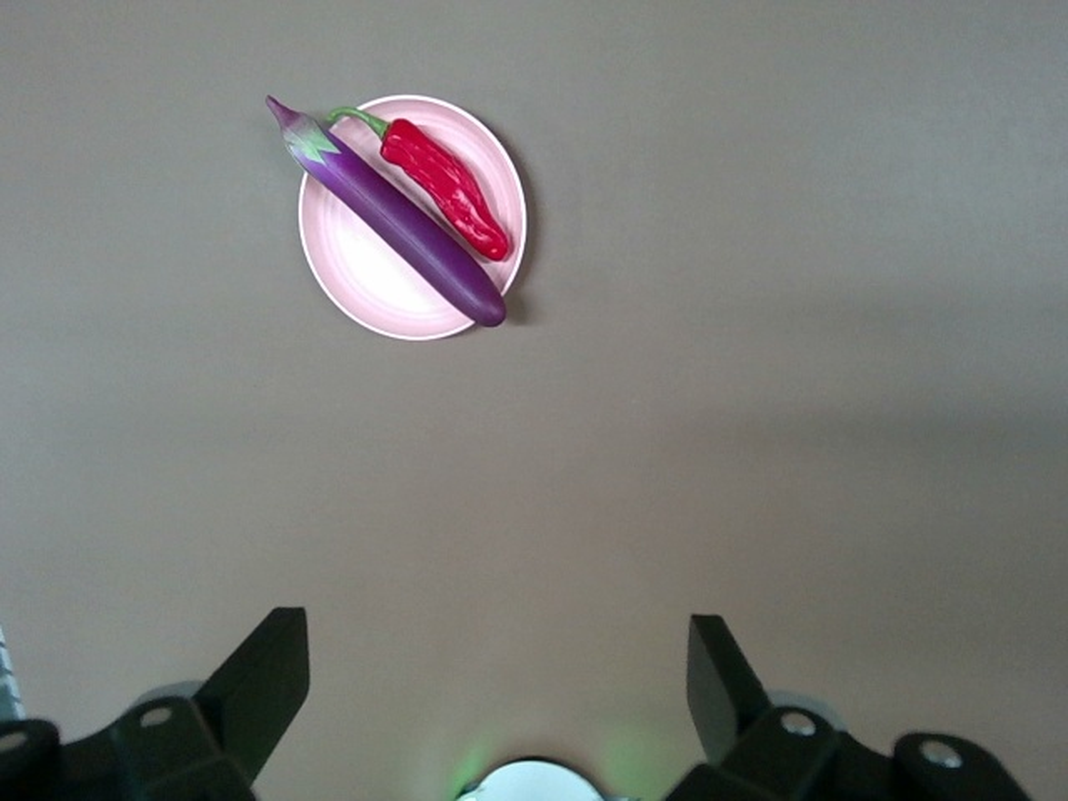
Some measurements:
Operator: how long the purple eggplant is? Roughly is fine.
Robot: I make the purple eggplant about 10in.
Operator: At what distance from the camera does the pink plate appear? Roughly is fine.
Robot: Maybe 23in.
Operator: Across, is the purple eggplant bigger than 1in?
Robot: yes
